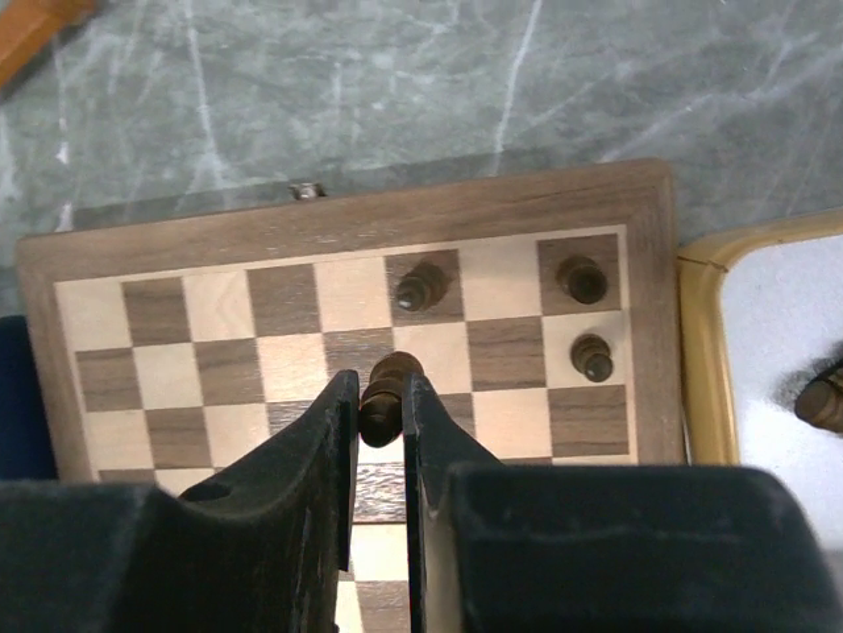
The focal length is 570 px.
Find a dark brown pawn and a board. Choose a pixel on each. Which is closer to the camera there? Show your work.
Dark brown pawn: at (580, 277), depth ≈ 21.6 cm
Board: at (204, 315), depth ≈ 25.4 cm
Depths: 21.6 < 25.4
Closer: dark brown pawn
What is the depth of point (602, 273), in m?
0.22
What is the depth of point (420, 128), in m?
0.25
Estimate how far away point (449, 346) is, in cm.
23.8
